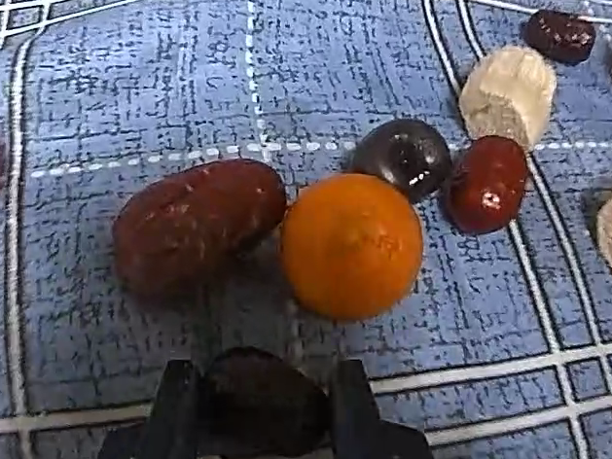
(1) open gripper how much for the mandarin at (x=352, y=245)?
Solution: 32mm
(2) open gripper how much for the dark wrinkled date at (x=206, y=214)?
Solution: 23mm
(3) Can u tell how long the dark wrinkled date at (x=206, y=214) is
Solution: 43mm
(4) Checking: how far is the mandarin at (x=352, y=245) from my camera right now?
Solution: 127mm
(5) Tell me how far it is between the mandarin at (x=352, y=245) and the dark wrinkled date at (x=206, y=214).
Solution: 32mm
